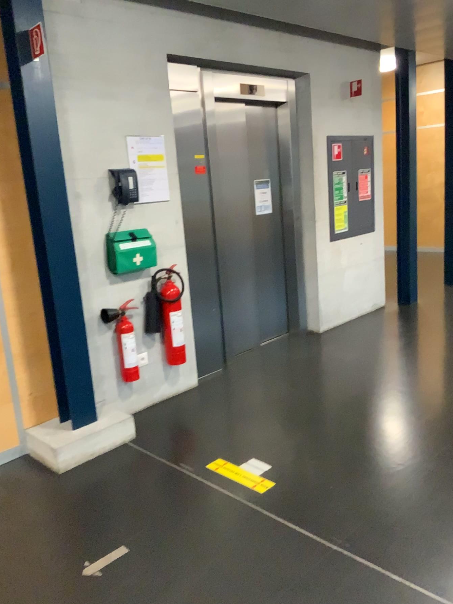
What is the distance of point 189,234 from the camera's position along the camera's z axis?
3.88 meters

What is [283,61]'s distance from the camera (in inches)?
172

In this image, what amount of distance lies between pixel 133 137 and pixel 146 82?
14.9 inches

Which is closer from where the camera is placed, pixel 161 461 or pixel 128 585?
pixel 128 585

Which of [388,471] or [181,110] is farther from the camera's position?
[181,110]

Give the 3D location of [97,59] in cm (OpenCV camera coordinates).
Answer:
(-76, -144, 319)

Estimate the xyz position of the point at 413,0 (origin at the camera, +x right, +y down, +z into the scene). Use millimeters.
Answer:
(1279, -2063, 3650)

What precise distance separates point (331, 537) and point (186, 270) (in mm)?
2134

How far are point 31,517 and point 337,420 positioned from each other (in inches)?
68.8

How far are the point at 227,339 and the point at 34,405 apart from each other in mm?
1803

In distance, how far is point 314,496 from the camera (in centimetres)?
254

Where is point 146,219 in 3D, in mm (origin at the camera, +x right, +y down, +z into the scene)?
(-529, -544, 3569)

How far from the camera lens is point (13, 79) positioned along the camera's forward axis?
2757 millimetres

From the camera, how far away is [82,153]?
10.5 feet

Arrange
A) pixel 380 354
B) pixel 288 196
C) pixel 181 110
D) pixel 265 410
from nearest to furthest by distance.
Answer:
pixel 265 410 < pixel 181 110 < pixel 380 354 < pixel 288 196

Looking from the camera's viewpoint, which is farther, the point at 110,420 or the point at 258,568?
the point at 110,420

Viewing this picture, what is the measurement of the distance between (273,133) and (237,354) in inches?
78.0

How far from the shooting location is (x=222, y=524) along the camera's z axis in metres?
2.40

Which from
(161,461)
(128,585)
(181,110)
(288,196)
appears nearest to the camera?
(128,585)

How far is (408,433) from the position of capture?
119 inches

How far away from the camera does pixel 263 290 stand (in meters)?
4.95

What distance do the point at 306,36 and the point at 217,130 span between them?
1162mm

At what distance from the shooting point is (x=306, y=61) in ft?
14.9
